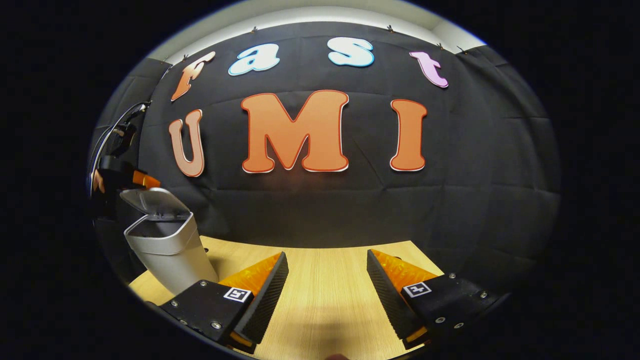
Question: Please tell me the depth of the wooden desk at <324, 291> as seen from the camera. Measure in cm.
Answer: about 38.0 cm

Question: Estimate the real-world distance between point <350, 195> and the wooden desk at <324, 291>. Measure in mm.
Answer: about 376 mm

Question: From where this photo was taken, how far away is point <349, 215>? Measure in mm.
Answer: about 577 mm

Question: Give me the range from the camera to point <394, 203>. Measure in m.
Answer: about 0.561 m

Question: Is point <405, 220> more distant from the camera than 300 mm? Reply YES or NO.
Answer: YES

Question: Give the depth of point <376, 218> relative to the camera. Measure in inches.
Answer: about 22.9 in

